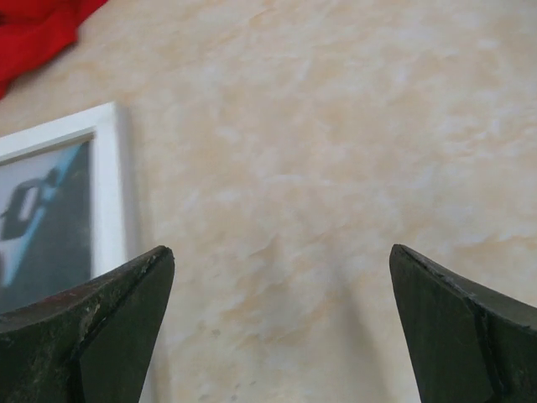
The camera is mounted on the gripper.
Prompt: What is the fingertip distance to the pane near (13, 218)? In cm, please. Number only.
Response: 28.7

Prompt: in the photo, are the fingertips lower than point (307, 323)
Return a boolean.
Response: False

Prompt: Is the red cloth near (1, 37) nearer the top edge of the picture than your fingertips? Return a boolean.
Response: True

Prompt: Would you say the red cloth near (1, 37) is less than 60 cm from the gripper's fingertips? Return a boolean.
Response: True

